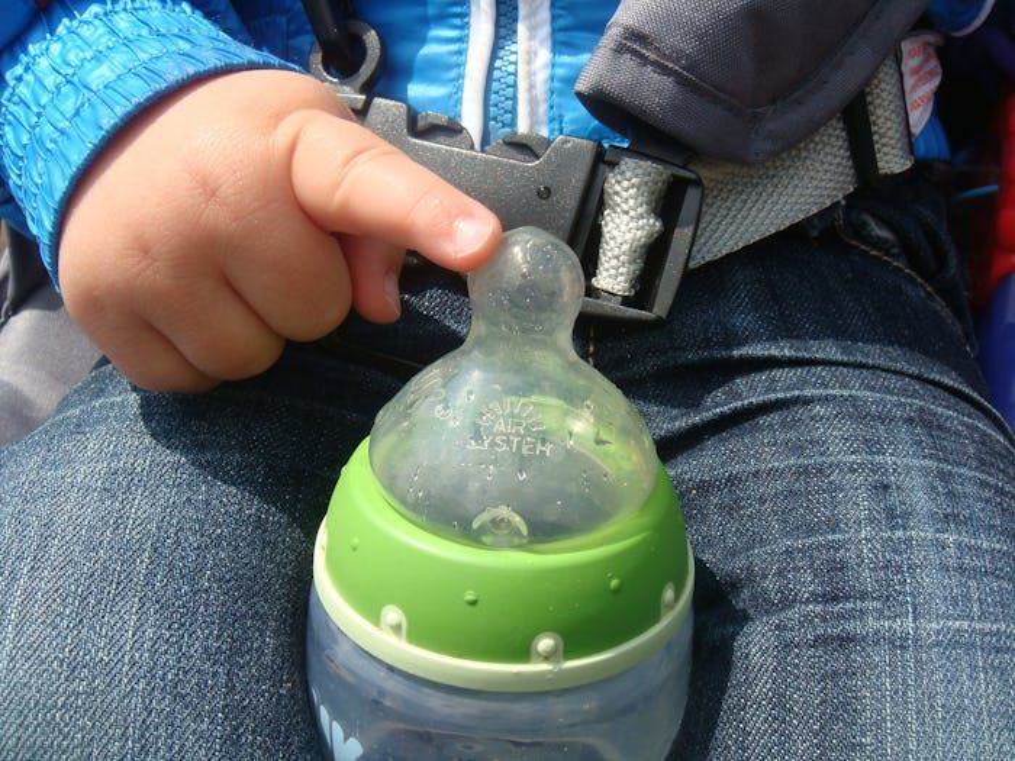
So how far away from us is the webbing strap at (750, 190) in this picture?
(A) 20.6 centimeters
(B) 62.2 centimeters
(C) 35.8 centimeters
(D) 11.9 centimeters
C
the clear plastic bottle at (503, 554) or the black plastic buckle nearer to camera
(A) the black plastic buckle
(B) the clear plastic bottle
B
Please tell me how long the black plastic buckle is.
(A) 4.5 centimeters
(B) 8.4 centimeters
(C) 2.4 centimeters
B
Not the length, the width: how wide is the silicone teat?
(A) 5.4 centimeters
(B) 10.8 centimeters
A
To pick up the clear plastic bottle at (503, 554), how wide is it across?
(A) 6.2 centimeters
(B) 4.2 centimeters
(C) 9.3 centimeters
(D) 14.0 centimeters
A
